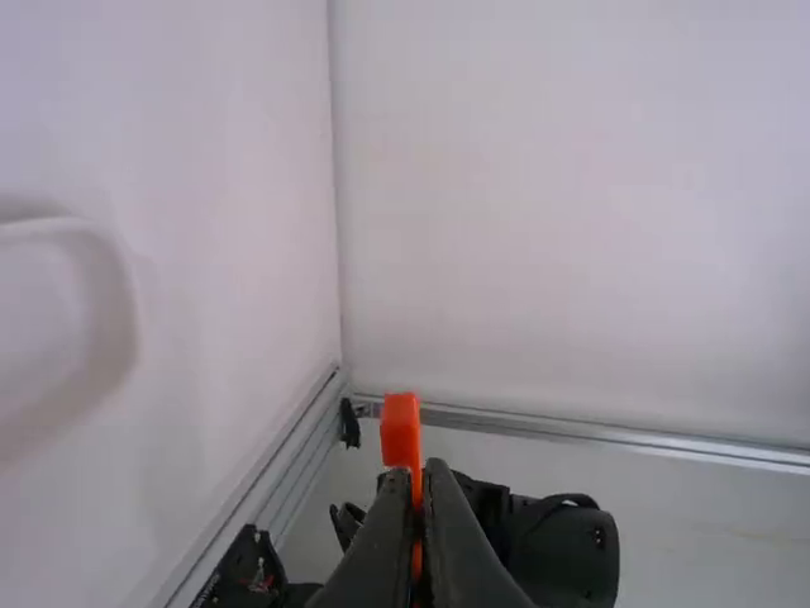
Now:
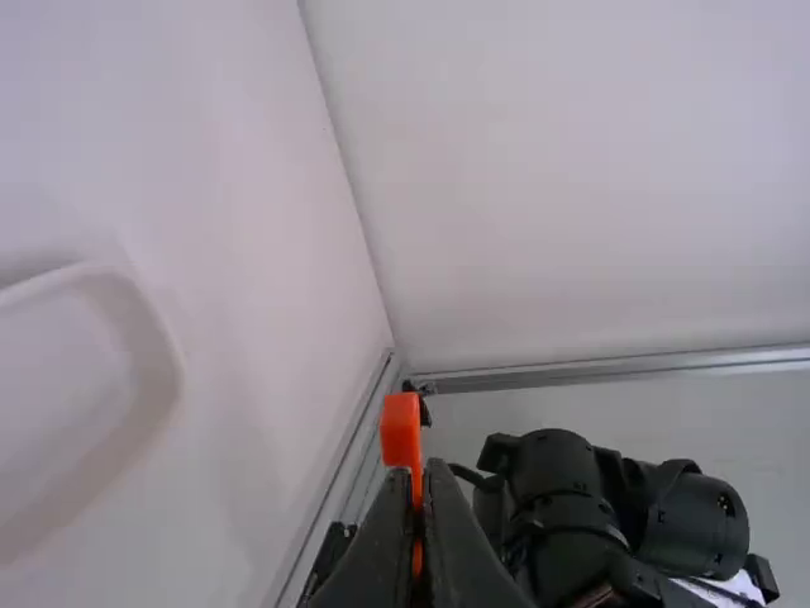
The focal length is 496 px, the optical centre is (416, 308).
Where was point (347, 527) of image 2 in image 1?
[259, 531]
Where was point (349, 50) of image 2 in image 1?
[365, 72]
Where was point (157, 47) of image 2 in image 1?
[189, 26]
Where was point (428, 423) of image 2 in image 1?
[357, 445]
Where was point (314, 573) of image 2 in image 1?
[217, 572]
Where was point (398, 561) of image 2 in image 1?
on the gripper
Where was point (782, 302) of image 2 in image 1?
[702, 397]
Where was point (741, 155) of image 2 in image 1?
[692, 258]
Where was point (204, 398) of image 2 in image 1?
[150, 374]
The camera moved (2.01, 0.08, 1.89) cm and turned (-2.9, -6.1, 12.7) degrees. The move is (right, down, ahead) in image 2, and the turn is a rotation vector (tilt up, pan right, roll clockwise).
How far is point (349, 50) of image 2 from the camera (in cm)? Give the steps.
Same point in image 1: (365, 72)
Lens distortion: small
Corrected for the turn = (365, 72) rotated by (2.9, 6.1, -12.7) degrees = (363, 55)
Shift in x = 363 - 349 = 14 px
Pixels from centre = 363 - 416 = -53 px
Depth = (focal length · move right - pixels from centre · move ahead) / shift = (496 · 2.01 - (-53) · 1.89) / 14 = (996.96 - (-100.17)) / 14 = 1097.13 / 14 = 78.4 cm
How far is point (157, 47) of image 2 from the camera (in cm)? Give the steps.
Same point in image 1: (189, 26)
Lens distortion: small
Corrected for the turn = (189, 26) rotated by (2.9, 6.1, -12.7) degrees = (188, 57)
Shift in x = 188 - 157 = 31 px
Pixels from centre = 188 - 416 = -228 px
Depth = (focal length · move right - pixels from centre · move ahead) / shift = (496 · 2.01 - (-228) · 1.89) / 31 = (996.96 - (-430.92)) / 31 = 1427.88 / 31 = 46.1 cm
